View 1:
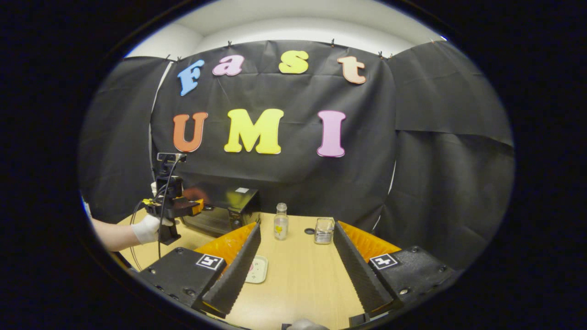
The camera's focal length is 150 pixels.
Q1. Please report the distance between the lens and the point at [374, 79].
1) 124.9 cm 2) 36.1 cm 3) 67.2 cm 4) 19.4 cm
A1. 3) 67.2 cm

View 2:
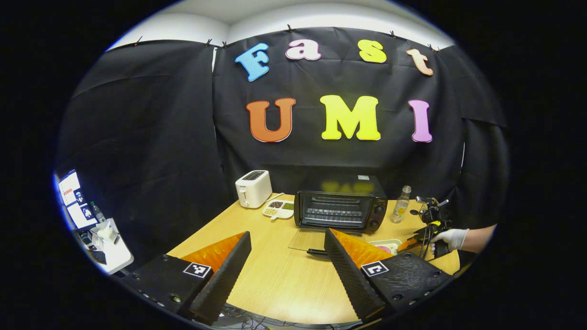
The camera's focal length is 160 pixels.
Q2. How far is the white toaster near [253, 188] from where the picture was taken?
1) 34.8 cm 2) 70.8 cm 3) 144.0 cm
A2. 2) 70.8 cm

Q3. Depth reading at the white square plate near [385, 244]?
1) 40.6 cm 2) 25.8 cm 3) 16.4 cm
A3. 1) 40.6 cm

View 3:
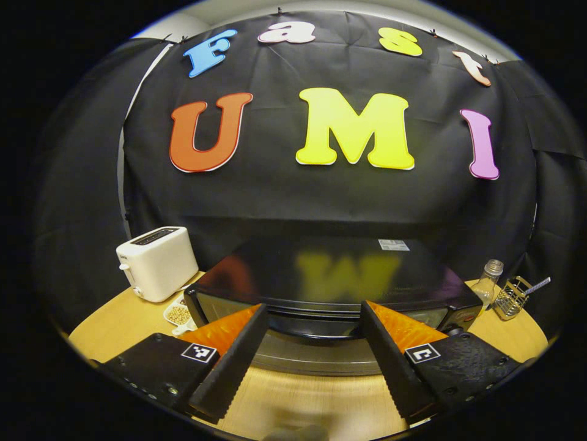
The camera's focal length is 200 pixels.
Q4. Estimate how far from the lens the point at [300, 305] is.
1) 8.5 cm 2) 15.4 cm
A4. 2) 15.4 cm

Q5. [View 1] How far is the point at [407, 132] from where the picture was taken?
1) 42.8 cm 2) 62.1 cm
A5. 2) 62.1 cm

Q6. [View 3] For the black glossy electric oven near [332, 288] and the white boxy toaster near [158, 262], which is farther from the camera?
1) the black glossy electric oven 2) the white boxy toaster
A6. 2) the white boxy toaster

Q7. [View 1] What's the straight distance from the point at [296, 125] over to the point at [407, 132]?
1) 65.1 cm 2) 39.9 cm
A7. 1) 65.1 cm

